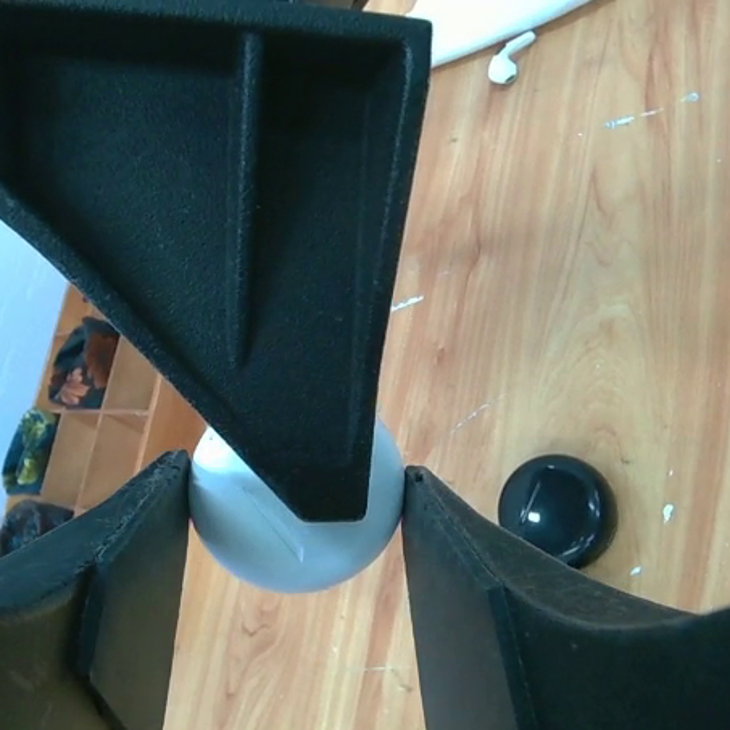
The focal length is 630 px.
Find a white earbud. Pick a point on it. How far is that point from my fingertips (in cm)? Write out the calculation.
Where the fingertips would meet: at (296, 471), depth ≈ 14.9 cm
White earbud: at (503, 71), depth ≈ 36.1 cm
Forward = object depth − fingertip depth = 36.1 − 14.9 = 21.2 cm
Right of the fingertips ≈ 11.9 cm
Down from the fingertips ≈ -20.4 cm
Distance = √(forward² + right² + down²) = √(21.2² + 11.9² + (-20.4)²) = 31.7 cm
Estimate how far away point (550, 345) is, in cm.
30.1
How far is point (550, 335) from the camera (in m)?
0.302
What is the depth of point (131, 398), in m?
0.547
